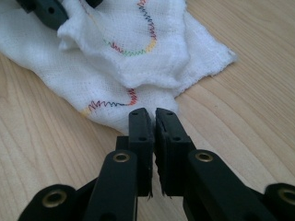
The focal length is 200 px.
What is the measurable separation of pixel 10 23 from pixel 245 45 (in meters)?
0.177

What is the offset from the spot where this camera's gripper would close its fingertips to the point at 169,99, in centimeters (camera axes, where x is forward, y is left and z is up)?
(0.1, -1.1, 1.3)

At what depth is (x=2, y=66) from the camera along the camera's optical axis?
138mm

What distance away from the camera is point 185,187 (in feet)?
0.241

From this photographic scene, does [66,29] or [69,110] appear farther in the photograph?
[69,110]

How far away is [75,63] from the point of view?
0.096m

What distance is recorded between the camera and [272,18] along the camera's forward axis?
0.667 ft

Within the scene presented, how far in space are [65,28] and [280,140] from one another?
5.83 inches

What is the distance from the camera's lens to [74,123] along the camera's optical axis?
0.411ft

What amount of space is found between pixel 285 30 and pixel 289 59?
37 mm

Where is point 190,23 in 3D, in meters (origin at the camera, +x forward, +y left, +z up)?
(0.179, -0.038, 0.077)

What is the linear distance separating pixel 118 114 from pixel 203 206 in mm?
51

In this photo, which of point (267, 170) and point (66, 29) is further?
point (267, 170)

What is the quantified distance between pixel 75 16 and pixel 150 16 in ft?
0.175

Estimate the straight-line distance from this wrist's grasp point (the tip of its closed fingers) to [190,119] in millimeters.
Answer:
37

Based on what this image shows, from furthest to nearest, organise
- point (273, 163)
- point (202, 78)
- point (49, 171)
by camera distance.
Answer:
point (202, 78)
point (273, 163)
point (49, 171)

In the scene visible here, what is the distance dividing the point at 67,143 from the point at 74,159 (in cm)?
1.1

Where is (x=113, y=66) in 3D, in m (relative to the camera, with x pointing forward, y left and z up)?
(0.098, 0.017, 0.022)

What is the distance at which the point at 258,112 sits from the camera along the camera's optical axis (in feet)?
0.488

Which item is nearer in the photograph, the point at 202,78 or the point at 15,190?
the point at 15,190

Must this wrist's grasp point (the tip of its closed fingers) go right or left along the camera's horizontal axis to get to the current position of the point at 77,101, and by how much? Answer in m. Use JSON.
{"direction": "left", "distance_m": 0.035}

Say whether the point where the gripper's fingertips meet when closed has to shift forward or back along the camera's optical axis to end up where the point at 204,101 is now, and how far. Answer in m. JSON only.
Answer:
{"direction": "forward", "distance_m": 0.035}

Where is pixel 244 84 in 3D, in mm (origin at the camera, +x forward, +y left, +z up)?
(160, -75, 20)

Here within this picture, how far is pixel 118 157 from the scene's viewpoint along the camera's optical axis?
0.068 meters

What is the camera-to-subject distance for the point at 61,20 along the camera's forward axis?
0.289 ft

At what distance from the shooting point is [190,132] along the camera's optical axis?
134 millimetres

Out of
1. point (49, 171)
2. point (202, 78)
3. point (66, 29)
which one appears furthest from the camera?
point (202, 78)
